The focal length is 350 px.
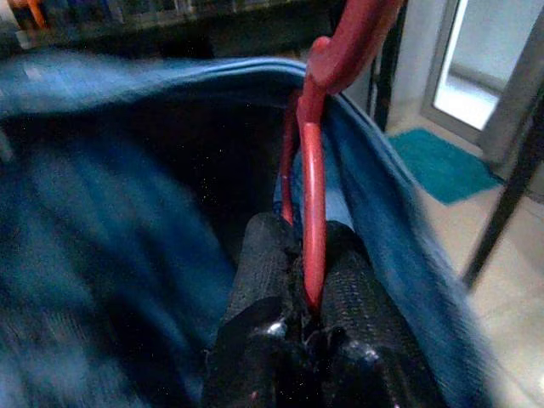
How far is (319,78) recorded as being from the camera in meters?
0.07

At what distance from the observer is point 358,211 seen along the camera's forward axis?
4.29 inches

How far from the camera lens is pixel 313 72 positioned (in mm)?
73

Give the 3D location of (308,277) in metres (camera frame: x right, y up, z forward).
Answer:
(0.007, -0.015, 0.067)

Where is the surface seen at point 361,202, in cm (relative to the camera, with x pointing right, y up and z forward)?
(2.7, -0.1, 10.7)

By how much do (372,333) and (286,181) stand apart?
76mm

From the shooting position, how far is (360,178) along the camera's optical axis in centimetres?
10.2

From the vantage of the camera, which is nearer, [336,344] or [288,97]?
[336,344]

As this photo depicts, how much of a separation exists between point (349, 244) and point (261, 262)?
0.067 ft

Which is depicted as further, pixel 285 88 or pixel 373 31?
pixel 285 88

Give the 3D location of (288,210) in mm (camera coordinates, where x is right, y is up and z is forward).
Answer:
(5, -4, 127)

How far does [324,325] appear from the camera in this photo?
0.201 feet

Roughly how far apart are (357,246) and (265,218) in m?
0.03

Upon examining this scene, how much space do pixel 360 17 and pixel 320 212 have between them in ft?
0.12

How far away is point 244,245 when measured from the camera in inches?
3.15

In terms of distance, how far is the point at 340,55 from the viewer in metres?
0.06

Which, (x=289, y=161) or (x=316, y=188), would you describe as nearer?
(x=316, y=188)

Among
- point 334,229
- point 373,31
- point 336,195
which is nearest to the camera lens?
point 373,31

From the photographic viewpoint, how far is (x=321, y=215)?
2.81 inches

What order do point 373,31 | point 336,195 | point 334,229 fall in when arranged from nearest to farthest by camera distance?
point 373,31
point 334,229
point 336,195

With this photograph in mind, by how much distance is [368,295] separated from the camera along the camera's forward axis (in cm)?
6.3
